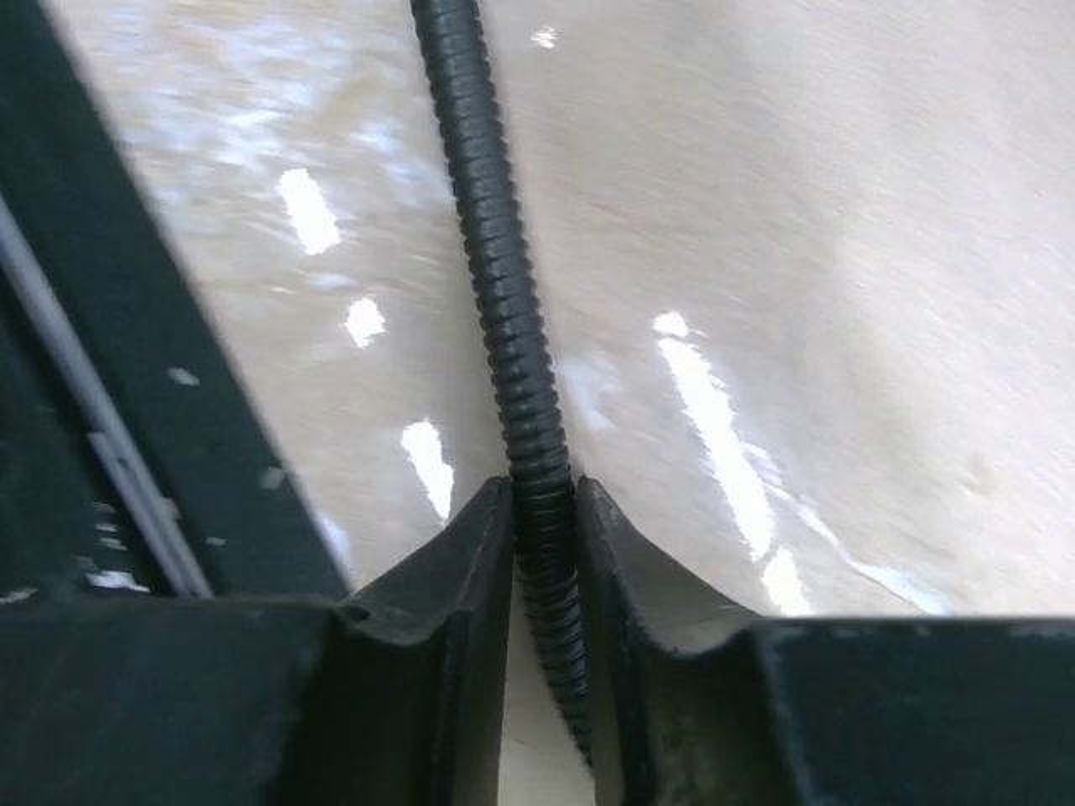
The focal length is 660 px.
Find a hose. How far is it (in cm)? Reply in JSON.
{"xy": [503, 286], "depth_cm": 13.7}
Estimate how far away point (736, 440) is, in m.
0.151
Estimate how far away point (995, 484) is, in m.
0.153
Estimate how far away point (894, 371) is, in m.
0.150
